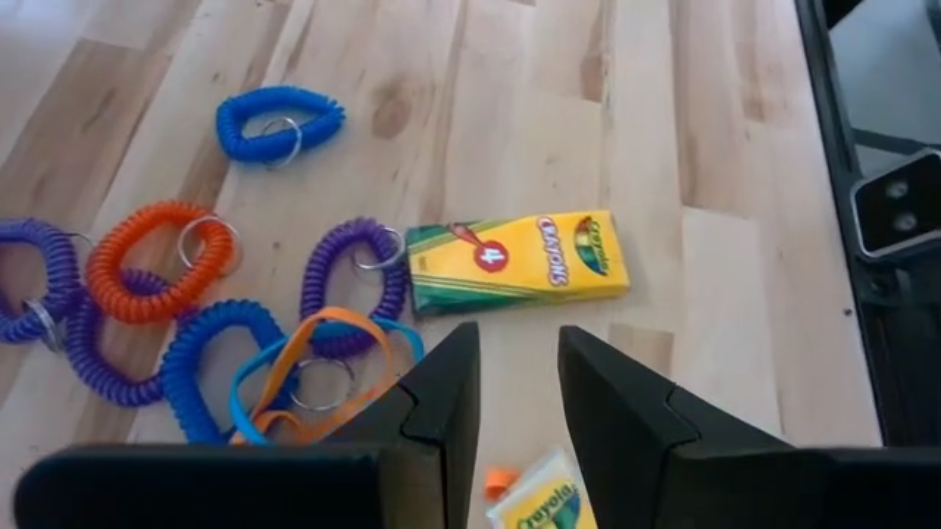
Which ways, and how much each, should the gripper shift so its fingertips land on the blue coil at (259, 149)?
4.2 in left, 1.3 in up and 4.8 in forward.

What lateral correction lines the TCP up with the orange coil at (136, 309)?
My estimate is 5.1 in left.

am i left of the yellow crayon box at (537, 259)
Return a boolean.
True

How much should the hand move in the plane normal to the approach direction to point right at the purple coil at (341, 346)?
You'd move 2.4 in left and 1.5 in down.

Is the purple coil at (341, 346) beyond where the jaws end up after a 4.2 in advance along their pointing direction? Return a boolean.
False

